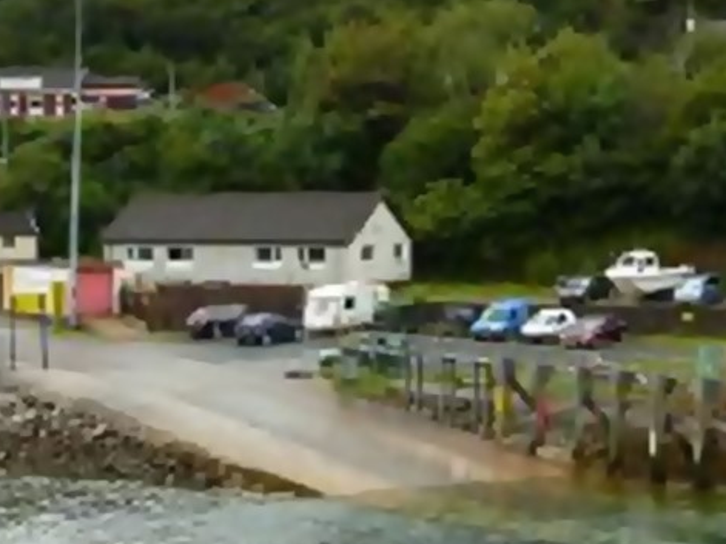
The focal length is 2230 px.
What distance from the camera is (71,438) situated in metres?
45.5

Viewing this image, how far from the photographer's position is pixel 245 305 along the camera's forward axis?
202 ft

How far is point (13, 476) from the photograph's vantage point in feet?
144

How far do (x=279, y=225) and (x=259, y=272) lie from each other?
1.62 m

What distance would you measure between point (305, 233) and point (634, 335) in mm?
14950

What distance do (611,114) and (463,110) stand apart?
7204mm

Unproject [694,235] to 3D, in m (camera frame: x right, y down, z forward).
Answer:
(10.07, -1.12, 68.22)

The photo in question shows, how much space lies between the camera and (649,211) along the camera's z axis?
229 feet

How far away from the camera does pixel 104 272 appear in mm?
64187

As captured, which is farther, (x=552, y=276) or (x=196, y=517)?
(x=552, y=276)

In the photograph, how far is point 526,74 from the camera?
242 feet

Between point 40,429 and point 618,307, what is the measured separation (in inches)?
648

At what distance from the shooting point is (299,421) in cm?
4504

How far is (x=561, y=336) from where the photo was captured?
5317 cm

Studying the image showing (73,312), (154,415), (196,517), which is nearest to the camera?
(196,517)

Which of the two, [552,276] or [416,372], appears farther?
[552,276]

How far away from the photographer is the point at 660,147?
7025 centimetres

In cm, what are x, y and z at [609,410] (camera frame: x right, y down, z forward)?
(453, 255, 4115)

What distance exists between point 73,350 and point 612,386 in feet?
63.2

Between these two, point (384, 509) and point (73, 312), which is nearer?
point (384, 509)

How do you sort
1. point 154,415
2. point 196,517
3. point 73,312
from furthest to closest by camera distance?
point 73,312, point 154,415, point 196,517

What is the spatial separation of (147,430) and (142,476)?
6.82ft

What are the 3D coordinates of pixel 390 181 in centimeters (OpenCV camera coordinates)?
(96, -316, 7761)
